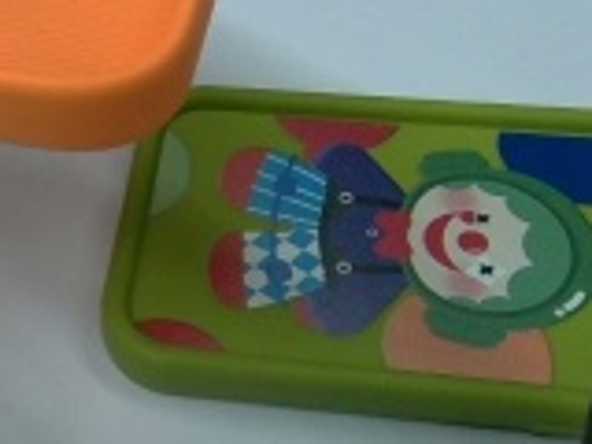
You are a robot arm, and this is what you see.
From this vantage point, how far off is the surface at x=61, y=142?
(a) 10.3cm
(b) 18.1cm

(a)

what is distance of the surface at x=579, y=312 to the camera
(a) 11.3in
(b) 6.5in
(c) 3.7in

(b)

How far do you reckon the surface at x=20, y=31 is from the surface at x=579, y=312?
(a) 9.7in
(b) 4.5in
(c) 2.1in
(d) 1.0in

(b)

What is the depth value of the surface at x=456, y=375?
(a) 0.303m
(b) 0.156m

(b)

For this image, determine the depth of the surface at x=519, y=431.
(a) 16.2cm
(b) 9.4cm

(a)

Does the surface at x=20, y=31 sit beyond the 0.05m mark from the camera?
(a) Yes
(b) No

(a)

